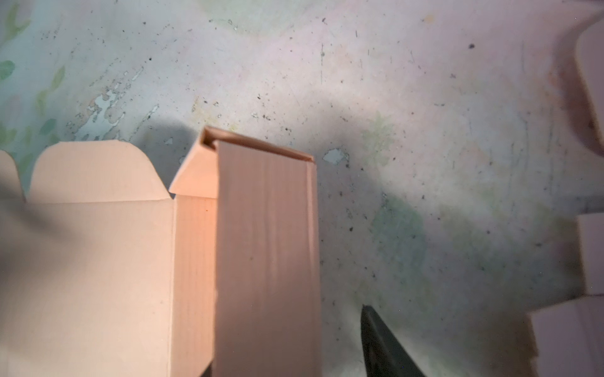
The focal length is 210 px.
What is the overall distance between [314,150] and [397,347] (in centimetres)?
11.6

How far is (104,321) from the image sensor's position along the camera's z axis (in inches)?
5.17

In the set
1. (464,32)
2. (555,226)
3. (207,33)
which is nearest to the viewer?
(555,226)

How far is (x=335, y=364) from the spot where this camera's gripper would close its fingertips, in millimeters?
65

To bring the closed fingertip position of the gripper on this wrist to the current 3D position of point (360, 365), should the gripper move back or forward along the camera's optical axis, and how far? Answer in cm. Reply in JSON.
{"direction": "forward", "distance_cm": 3.6}

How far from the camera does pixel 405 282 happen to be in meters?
0.129

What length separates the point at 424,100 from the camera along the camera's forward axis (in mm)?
138

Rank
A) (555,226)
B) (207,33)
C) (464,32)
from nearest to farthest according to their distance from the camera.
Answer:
(555,226), (464,32), (207,33)

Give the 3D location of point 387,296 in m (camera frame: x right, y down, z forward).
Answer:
(0.049, 0.057, 0.131)

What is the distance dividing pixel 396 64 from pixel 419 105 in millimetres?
32

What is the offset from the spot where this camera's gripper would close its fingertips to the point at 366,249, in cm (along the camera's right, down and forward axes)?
(3.9, -1.9, 4.3)

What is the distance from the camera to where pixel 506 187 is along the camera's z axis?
12.1 cm

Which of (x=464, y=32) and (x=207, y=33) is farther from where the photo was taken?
(x=207, y=33)

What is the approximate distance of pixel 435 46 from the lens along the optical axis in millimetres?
140

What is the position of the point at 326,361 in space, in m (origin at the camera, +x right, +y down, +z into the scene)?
(0.012, 0.098, 0.136)

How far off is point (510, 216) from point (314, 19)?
0.599 feet

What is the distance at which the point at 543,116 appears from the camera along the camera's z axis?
4.75 inches

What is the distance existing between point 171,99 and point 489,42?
0.245 m

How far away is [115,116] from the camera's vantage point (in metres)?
0.210

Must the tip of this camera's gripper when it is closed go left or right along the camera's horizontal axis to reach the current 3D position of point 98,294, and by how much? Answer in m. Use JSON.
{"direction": "left", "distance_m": 0.130}

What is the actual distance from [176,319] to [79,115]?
0.784ft

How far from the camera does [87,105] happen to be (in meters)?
0.223

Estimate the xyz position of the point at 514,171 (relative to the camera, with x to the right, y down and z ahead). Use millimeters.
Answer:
(118, -14, 121)

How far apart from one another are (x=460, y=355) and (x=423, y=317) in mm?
25

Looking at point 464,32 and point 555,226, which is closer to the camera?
point 555,226

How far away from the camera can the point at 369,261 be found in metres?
0.136
